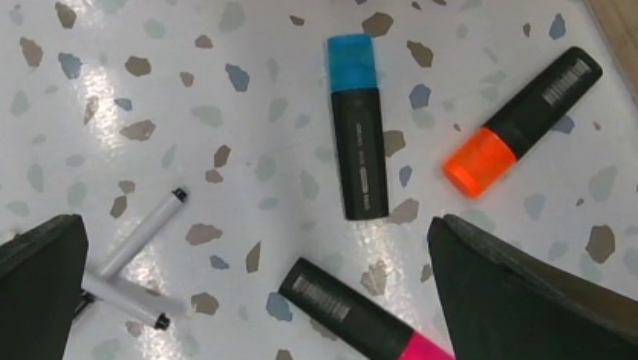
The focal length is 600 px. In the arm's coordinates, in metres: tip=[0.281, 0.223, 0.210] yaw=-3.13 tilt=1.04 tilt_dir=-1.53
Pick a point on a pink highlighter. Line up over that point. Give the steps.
Pink highlighter: pixel (364, 325)
Going straight down, the gripper lands at: (274, 246)
Gap right in the image ≈ 0.049 m
Gap up in the image ≈ -0.042 m
Image right, in the arm's axes = (cos(yaw), sin(yaw)) = (cos(-3.13), sin(-3.13)) = (-1.000, -0.012)
Image up, in the arm's axes = (-sin(yaw), cos(yaw)) = (0.012, -1.000)
Move = gap right * image right + gap up * image up = 0.049 * (-1.000, -0.012) + (-0.042) * (0.012, -1.000) = (-0.050, 0.041) m
Target = tip + move = (0.281, 0.223) + (-0.050, 0.041) = (0.231, 0.264) m
Distance to move = sqrt((-0.050)^2 + 0.041^2) = 0.065 m
Lined up before moving (within 0.02 m)? 0.065 >= 0.02, so no
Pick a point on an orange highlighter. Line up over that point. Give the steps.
Orange highlighter: pixel (551, 94)
Going straight down, the gripper lands at: (274, 246)
Gap right in the image ≈ 0.154 m
Gap up in the image ≈ 0.083 m
Image right, in the arm's axes = (cos(yaw), sin(yaw)) = (cos(-3.13), sin(-3.13)) = (-1.000, -0.012)
Image up, in the arm's axes = (-sin(yaw), cos(yaw)) = (0.012, -1.000)
Move = gap right * image right + gap up * image up = 0.154 * (-1.000, -0.012) + 0.083 * (0.012, -1.000) = (-0.153, -0.085) m
Target = tip + move = (0.281, 0.223) + (-0.153, -0.085) = (0.128, 0.138) m
Distance to move = sqrt((-0.153)^2 + (-0.085)^2) = 0.175 m
Lined up before moving (within 0.02 m)? 0.175 >= 0.02, so no
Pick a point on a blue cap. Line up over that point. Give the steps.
Blue cap: pixel (351, 52)
Going straight down, the gripper lands at: (274, 246)
Gap right in the image ≈ 0.043 m
Gap up in the image ≈ 0.109 m
Image right, in the arm's axes = (cos(yaw), sin(yaw)) = (cos(-3.13), sin(-3.13)) = (-1.000, -0.012)
Image up, in the arm's axes = (-sin(yaw), cos(yaw)) = (0.012, -1.000)
Move = gap right * image right + gap up * image up = 0.043 * (-1.000, -0.012) + 0.109 * (0.012, -1.000) = (-0.042, -0.110) m
Target = tip + move = (0.281, 0.223) + (-0.042, -0.110) = (0.239, 0.113) m
Distance to move = sqrt((-0.042)^2 + (-0.110)^2) = 0.118 m
Lined up before moving (within 0.02 m)? 0.118 >= 0.02, so no
